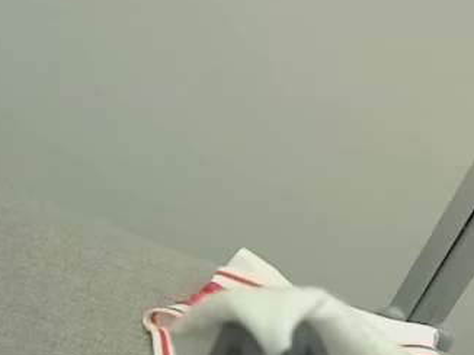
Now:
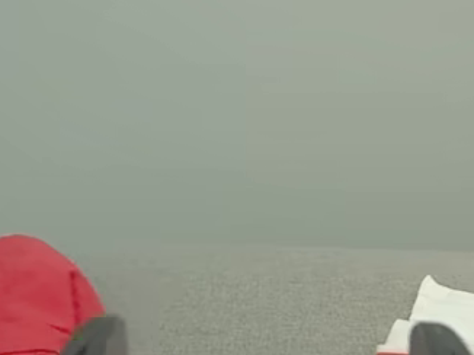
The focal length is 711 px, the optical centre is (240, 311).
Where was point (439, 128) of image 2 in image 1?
[339, 176]
